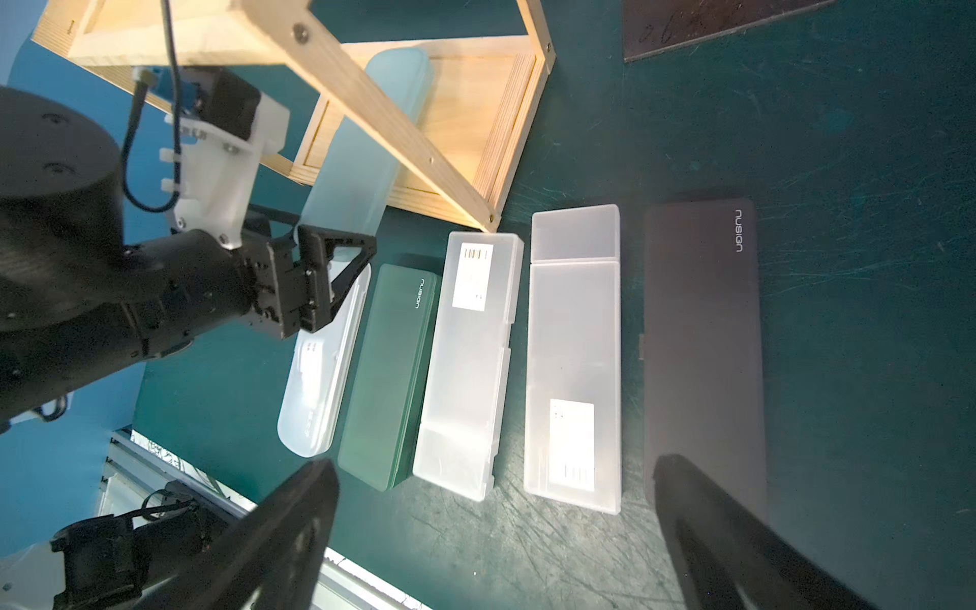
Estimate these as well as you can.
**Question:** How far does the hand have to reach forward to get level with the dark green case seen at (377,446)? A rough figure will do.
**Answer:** 7 inches.

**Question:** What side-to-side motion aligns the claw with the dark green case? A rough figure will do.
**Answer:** Left by 4 inches.

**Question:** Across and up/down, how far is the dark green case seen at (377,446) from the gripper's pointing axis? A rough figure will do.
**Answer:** Left by 4 inches and down by 7 inches.

